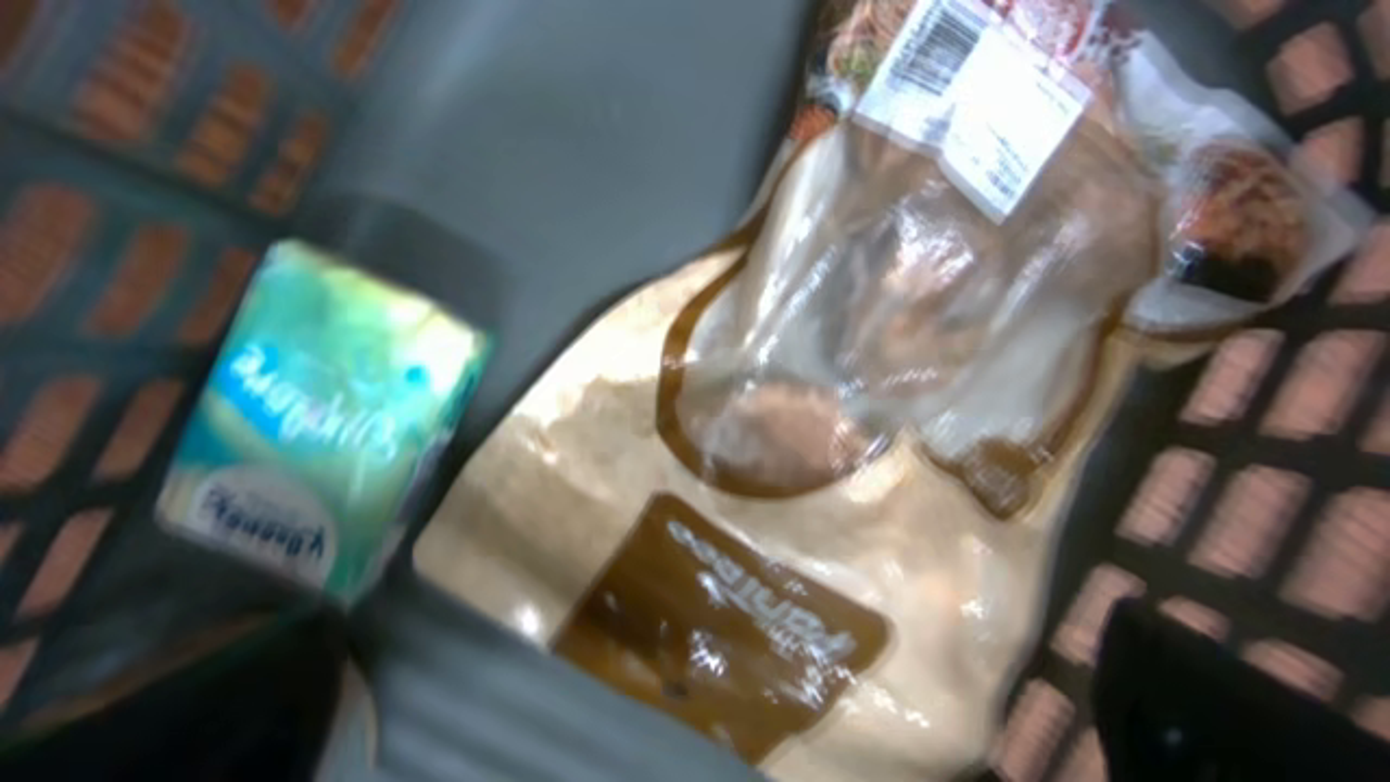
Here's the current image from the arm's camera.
**How much is the width of the brown label @ (706, 631)? Answer in inches. Format: JSON**
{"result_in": 2.8}

**So how far away from us is the brown label @ (706, 631) in this picture? Answer in inches. Format: JSON**
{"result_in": 7.4}

